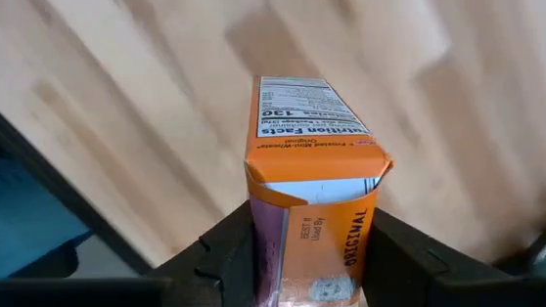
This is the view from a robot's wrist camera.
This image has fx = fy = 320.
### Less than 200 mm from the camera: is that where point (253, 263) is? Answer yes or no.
yes

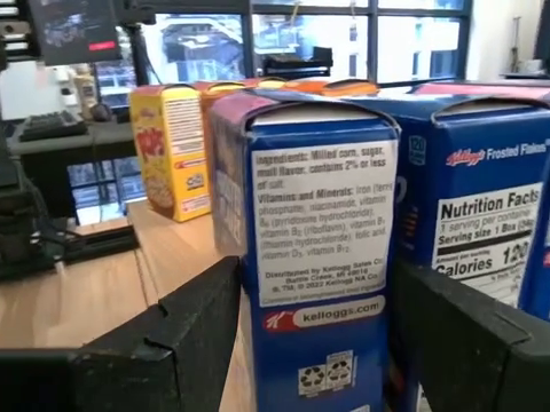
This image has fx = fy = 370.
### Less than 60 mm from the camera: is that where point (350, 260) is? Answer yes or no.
no

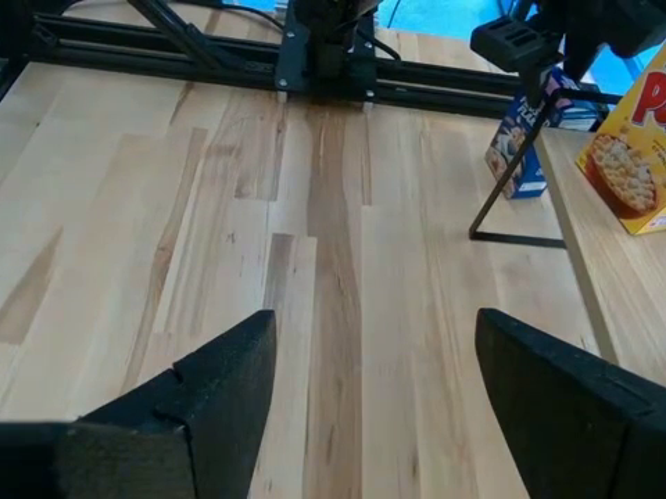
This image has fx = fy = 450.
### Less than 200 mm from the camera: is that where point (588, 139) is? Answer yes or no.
no

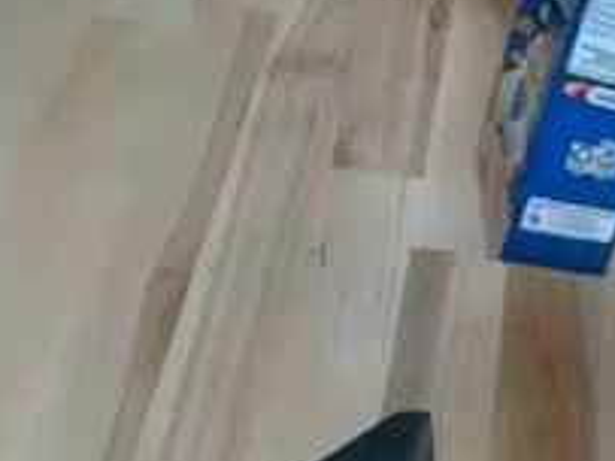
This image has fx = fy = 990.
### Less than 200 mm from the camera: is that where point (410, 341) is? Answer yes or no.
no

